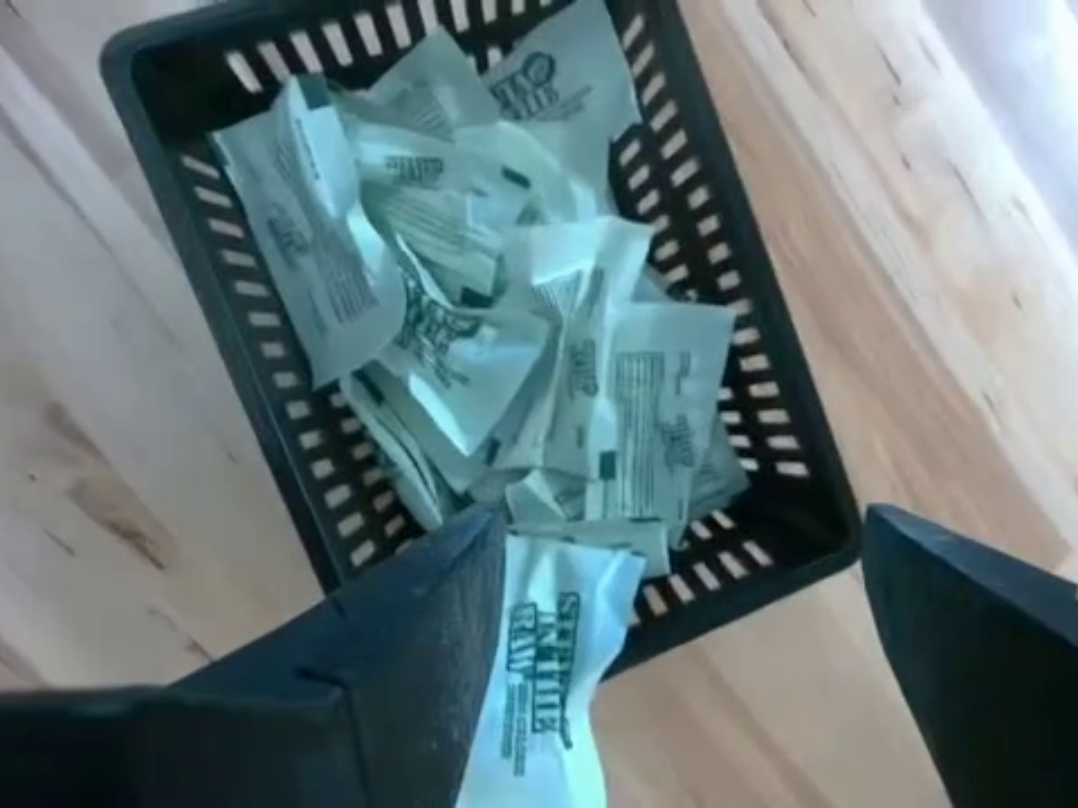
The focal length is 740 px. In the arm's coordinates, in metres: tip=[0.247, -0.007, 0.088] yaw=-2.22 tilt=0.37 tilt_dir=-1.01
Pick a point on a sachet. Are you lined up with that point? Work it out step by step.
Sachet: pixel (535, 676)
Spot straight below the gripper: (631, 476)
Gap right in the picture: about -0.024 m
Gap up in the picture: about -0.038 m
Picture right, in the arm's axes = (cos(yaw), sin(yaw)) = (cos(-2.22), sin(-2.22)) = (-0.605, -0.797)
Picture up, in the arm's axes = (-sin(yaw), cos(yaw)) = (0.797, -0.605)
Move = gap right * picture right + gap up * picture up = -0.024 * (-0.605, -0.797) + (-0.038) * (0.797, -0.605) = (-0.016, 0.042) m
Goal = tip + move = (0.247, -0.007) + (-0.016, 0.042) = (0.231, 0.035) m
Length of the move = sqrt((-0.016)^2 + 0.042^2) = 0.045 m
Lined up (within 0.02 m)? 0.045 >= 0.02, so no
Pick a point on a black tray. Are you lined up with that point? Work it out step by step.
Black tray: pixel (737, 405)
Spot straight below the gripper: (631, 476)
Gap right in the picture: about 0.027 m
Gap up in the picture: about 0.018 m
Picture right, in the arm's axes = (cos(yaw), sin(yaw)) = (cos(-2.22), sin(-2.22)) = (-0.605, -0.797)
Picture up, in the arm's axes = (-sin(yaw), cos(yaw)) = (0.797, -0.605)
Move = gap right * picture right + gap up * picture up = 0.027 * (-0.605, -0.797) + 0.018 * (0.797, -0.605) = (-0.002, -0.032) m
Goal = tip + move = (0.247, -0.007) + (-0.002, -0.032) = (0.245, -0.039) m
Length of the move = sqrt((-0.002)^2 + (-0.032)^2) = 0.032 m
Lined up (within 0.02 m)? 0.032 >= 0.02, so no
